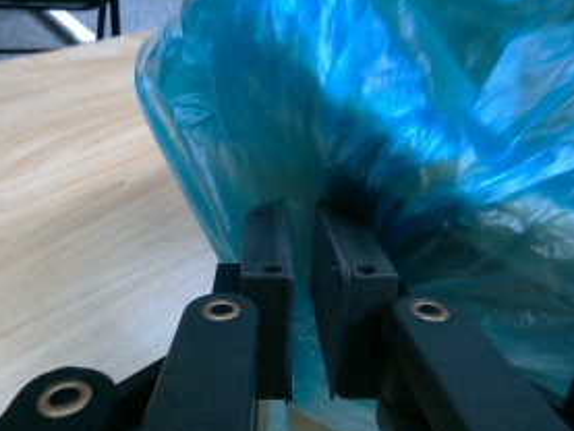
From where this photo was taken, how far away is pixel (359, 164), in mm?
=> 99 millimetres
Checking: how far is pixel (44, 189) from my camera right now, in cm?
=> 30.3 centimetres
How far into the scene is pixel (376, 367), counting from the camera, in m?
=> 0.080 metres
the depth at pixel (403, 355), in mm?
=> 68 millimetres
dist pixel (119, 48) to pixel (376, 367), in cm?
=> 47.0 centimetres
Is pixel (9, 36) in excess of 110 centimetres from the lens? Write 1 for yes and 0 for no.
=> 1
